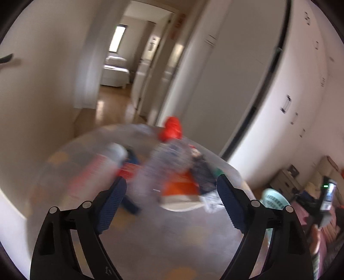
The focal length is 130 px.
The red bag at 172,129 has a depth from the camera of 0.386 meters.
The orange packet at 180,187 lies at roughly 0.233 meters from the camera.
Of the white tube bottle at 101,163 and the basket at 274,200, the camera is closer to the white tube bottle.
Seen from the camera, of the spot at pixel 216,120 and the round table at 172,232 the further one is the spot at pixel 216,120.
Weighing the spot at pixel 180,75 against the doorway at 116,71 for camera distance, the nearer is the spot at pixel 180,75.
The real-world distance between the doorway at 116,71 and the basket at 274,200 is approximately 3.776 meters.
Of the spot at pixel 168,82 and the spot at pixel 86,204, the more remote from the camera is the spot at pixel 168,82.
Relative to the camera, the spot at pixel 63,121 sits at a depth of 0.768 meters.
